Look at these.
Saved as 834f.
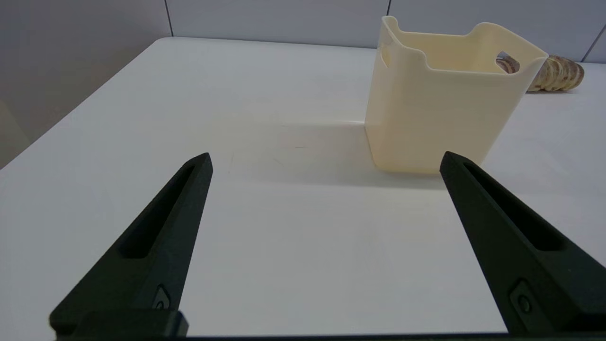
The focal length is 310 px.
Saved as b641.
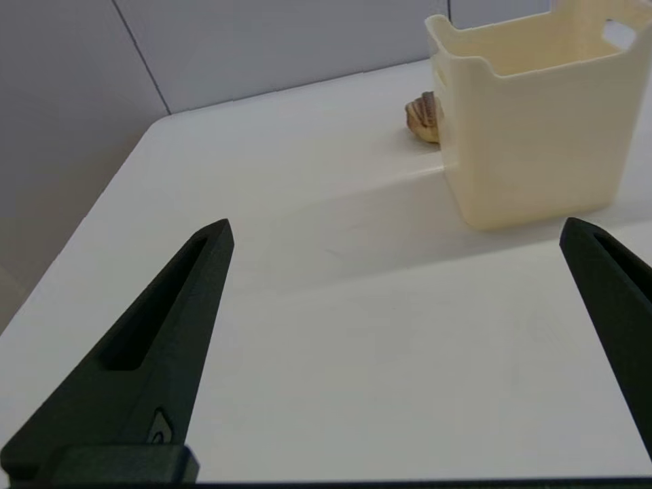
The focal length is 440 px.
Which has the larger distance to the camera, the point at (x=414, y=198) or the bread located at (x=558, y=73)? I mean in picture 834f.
the bread located at (x=558, y=73)
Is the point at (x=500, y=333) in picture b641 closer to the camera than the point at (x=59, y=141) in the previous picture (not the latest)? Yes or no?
yes
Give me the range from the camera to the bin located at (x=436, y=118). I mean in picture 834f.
approximately 27 cm
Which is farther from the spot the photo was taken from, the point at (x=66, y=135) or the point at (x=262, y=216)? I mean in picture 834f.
the point at (x=66, y=135)
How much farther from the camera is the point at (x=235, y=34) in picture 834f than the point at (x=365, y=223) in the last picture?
24 cm
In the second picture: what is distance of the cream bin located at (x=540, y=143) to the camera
approximately 26 cm
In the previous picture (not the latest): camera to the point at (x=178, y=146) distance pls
approximately 33 cm
